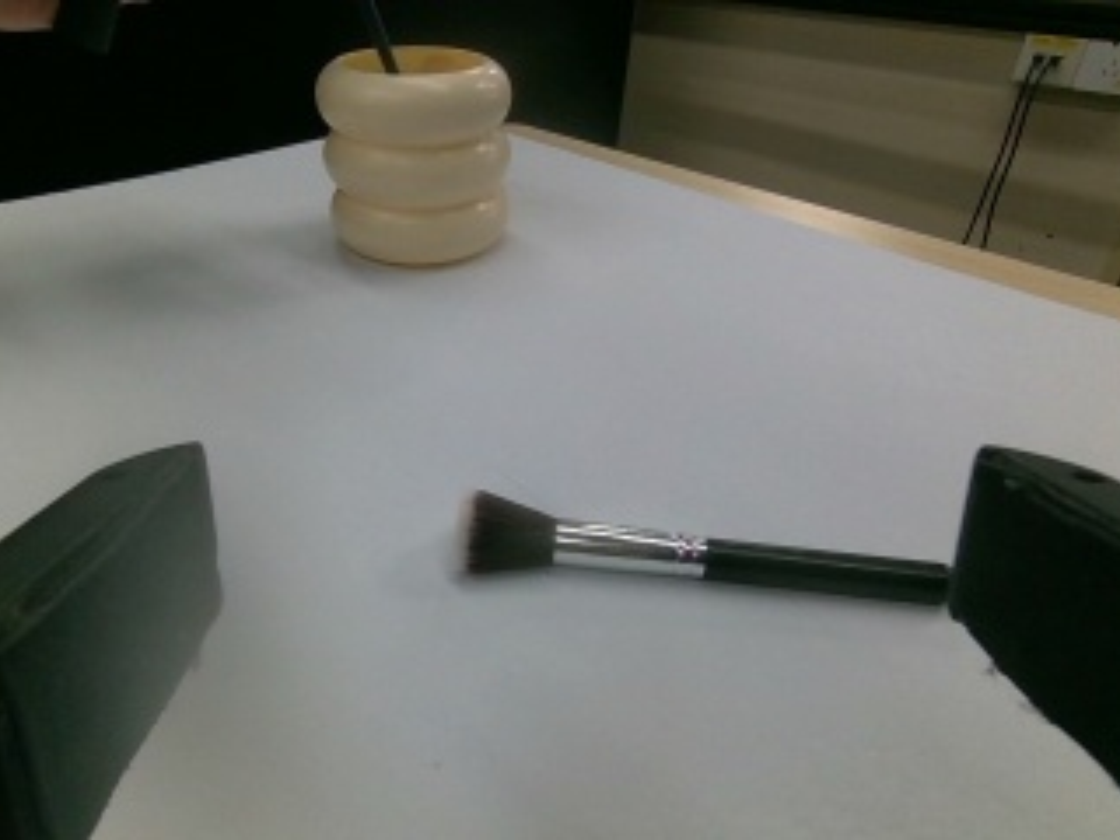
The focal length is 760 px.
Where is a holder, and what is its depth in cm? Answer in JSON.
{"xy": [414, 166], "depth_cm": 38.5}
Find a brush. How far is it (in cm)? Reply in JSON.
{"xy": [719, 561], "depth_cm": 23.0}
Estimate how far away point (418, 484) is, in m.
0.271
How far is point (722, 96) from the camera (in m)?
1.577
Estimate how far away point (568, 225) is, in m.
0.474
